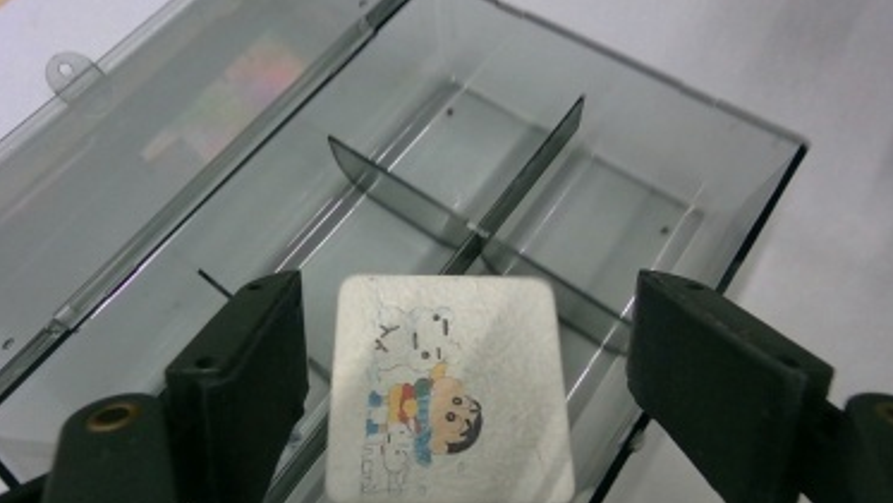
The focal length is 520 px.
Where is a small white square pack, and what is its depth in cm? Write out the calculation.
Position in the image: (448, 437)
Edges: (333, 391), (563, 391)
Apparent size = 563 - 333 = 230 px
Physical size ~ 5.5 cm
Distance from the camera = focal length * physical size / apparent size = 520 * 5.5 / 230 = 12.4 cm
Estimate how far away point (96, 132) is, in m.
0.216
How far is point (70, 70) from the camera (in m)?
0.228
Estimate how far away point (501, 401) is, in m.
0.122
